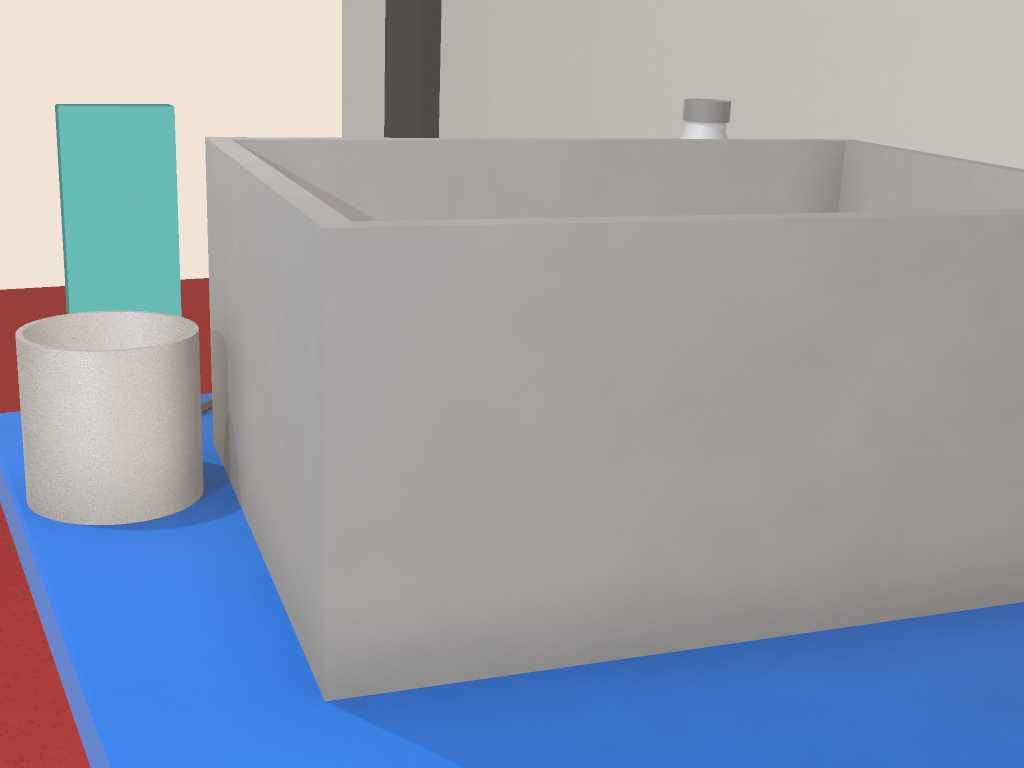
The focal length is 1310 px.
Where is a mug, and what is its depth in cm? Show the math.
Location: (110, 416)
Opposite edges: (21, 421), (200, 413)
Size in the image = sqrt((200 - 21)**2 + (421 - 413)**2) = 179 px
Physical size ~ 8.2 cm
Distance from the camera = focal length * physical size / size in the image = 1310 * 8.2 / 179 = 60.0 cm
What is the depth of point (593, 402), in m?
0.472
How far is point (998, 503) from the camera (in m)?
0.551
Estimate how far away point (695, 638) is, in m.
0.516
